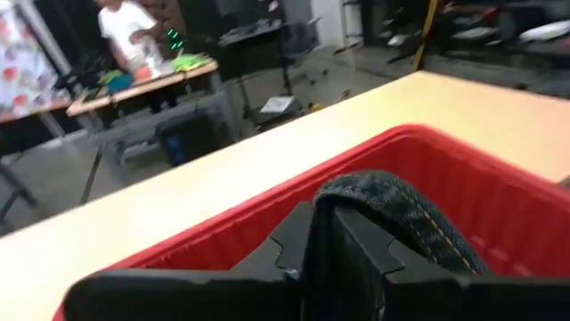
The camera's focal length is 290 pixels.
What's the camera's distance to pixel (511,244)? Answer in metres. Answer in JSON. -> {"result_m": 0.416}
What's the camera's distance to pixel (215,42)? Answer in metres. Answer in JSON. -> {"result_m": 2.668}
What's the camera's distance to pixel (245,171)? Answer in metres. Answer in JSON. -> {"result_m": 0.861}
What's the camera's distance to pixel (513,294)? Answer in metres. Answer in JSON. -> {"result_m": 0.034}
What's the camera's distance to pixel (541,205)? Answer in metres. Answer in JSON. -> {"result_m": 0.361}
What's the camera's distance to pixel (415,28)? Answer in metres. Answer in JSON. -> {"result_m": 1.920}
